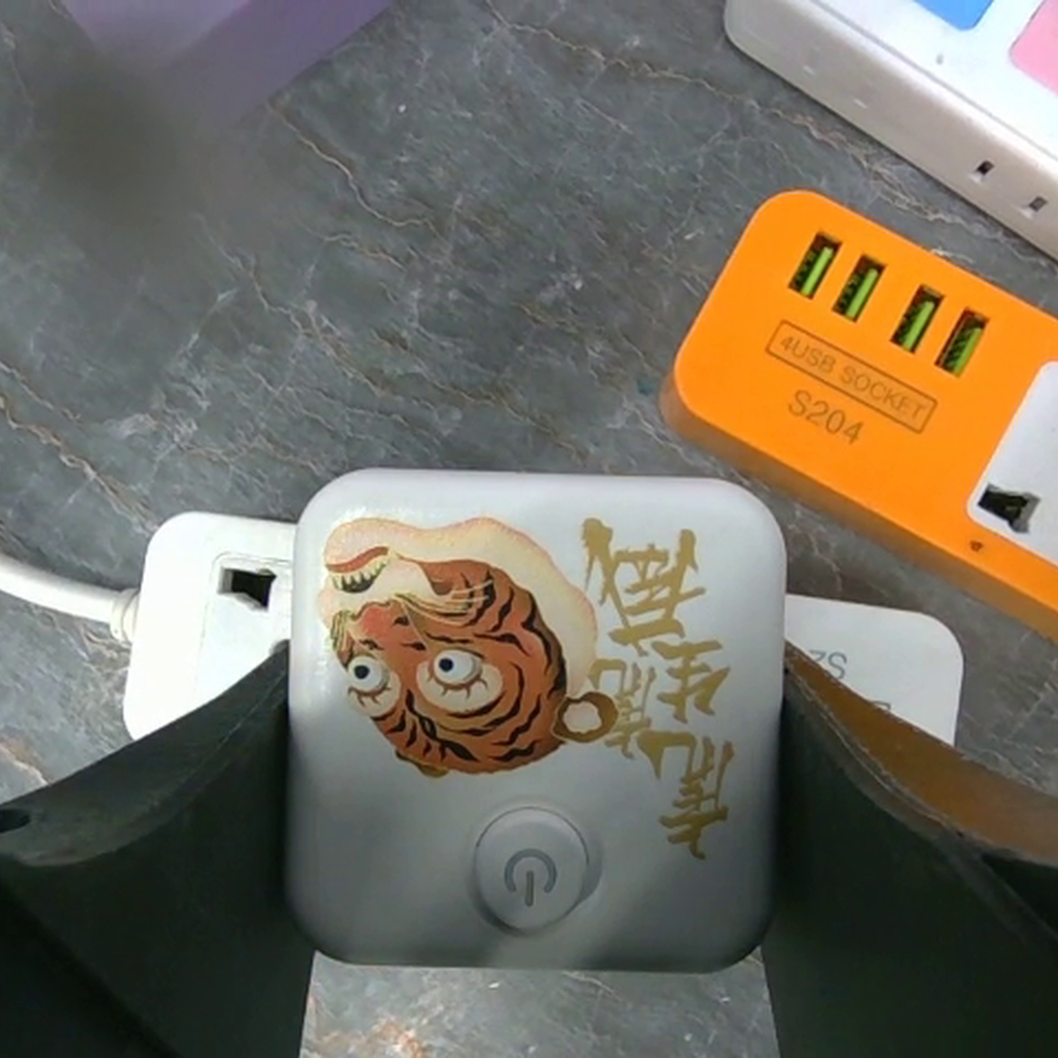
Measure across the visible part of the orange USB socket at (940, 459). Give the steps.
Physical size ≈ 5.1 cm
Endpoints: (895, 545), (1023, 303)
Size in pixels = √((1023 − 895)² + (545 − 303)²) = 274 px
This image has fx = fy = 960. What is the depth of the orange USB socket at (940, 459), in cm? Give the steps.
Distance = focal length × physical size ÷ size in pixels = 960 × 5.1 ÷ 274 = 17.9 cm
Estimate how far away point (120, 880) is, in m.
0.07
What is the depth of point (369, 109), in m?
0.22
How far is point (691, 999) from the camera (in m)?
0.21
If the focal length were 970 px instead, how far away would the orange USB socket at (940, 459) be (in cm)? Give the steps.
Distance = focal length × physical size ÷ size in pixels = 970 × 5.1 ÷ 274 = 18.1 cm
